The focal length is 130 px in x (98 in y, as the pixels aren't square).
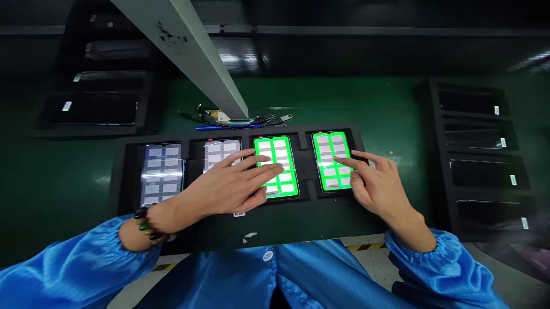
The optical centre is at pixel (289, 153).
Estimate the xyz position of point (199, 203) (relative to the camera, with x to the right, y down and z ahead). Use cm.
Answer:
(-12.2, 9.1, 18.2)

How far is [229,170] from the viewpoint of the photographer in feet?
0.646

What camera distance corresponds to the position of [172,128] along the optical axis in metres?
0.295

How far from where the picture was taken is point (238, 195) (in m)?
0.190

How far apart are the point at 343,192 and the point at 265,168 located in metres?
0.179

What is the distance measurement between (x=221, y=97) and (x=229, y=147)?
4.81 inches

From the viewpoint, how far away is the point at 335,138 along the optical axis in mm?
296

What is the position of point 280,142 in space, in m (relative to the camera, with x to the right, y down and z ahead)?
(-0.018, -0.031, 0.285)

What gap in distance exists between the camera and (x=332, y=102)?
34.7cm

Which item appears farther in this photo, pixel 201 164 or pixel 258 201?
pixel 201 164

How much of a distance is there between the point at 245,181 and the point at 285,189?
0.098 m

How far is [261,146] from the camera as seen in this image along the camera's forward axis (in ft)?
0.921

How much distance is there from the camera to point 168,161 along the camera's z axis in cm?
26.5

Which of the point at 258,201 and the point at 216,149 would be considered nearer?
the point at 258,201

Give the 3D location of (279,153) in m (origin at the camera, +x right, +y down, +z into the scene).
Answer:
(-0.020, -0.001, 0.282)

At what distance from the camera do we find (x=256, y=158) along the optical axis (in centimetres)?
20.7

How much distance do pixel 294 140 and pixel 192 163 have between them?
22.2cm

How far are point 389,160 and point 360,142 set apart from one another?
0.244 feet

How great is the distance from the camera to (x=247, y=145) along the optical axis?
0.887ft

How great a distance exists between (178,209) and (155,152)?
18.3 cm
